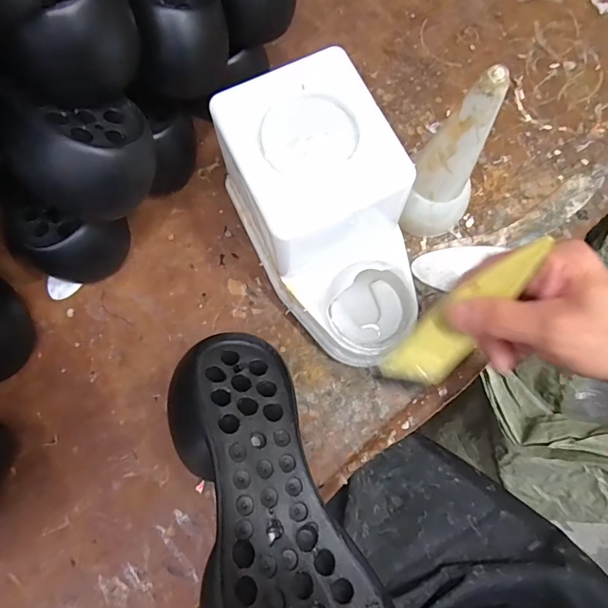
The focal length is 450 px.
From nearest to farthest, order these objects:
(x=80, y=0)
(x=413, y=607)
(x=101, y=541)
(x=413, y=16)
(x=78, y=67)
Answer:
(x=80, y=0)
(x=78, y=67)
(x=101, y=541)
(x=413, y=607)
(x=413, y=16)

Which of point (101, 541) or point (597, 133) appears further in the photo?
point (597, 133)

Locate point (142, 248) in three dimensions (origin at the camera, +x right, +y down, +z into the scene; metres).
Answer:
(-0.141, -0.049, 0.393)

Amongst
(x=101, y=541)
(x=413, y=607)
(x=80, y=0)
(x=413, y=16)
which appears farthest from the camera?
(x=413, y=16)

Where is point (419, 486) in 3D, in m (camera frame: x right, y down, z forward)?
(0.132, 0.209, 0.514)

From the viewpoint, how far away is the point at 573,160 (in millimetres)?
413

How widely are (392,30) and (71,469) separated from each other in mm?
490

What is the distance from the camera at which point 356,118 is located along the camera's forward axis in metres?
0.291

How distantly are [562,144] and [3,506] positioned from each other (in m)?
0.560

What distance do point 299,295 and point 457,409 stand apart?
61.9 cm

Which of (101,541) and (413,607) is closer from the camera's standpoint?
(101,541)

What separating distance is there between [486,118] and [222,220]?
221 millimetres

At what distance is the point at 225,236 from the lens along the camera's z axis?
0.394 metres

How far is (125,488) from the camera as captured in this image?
343 mm

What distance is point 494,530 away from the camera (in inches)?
18.79

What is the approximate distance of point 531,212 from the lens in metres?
0.400

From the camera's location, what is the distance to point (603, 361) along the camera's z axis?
239mm

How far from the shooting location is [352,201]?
11.14 inches

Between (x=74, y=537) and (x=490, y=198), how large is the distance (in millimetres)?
438

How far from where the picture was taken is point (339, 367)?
0.366 metres

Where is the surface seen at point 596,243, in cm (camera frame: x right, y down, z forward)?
(28.2, -5.8, 44.0)

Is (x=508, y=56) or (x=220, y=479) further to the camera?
(x=508, y=56)

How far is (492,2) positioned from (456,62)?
83 millimetres
